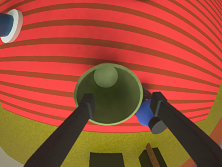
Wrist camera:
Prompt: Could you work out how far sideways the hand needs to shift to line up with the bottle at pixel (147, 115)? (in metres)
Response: In the left-right direction, the bottle at pixel (147, 115) is displaced from the claw by 0.041m right.

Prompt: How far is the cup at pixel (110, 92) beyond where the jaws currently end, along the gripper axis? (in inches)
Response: Along the gripper's pointing direction, the cup at pixel (110, 92) lies ahead of the fingertips by 2.7in.

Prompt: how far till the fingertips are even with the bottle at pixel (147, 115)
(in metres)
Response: In the pointing direction, the distance still to close between the jaws and the bottle at pixel (147, 115) is 0.014m.

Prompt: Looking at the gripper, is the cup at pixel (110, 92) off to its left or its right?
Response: With respect to the fingers, the cup at pixel (110, 92) is located on the left.

